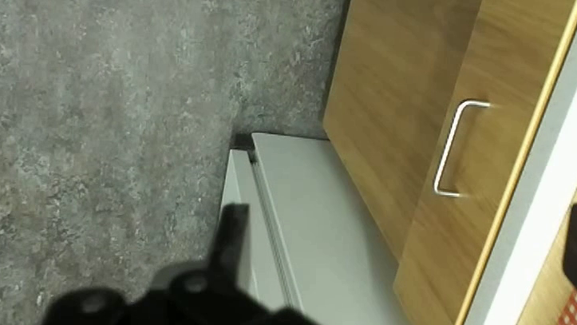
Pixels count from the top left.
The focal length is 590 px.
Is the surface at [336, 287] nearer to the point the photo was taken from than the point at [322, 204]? yes
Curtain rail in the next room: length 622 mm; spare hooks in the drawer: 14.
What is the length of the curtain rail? 622 mm
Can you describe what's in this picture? A tilted view shows wood-look cabinet fronts with a silver handle, a pale boxy unit, a mottled grey surface, and blurry dark gripper parts at the edge.
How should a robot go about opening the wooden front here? Grip the metal handle firmly and pull gently and steadily.
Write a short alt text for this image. Wooden cabinetry with a metal handle beside a white appliance-like unit and a mottled grey surface.
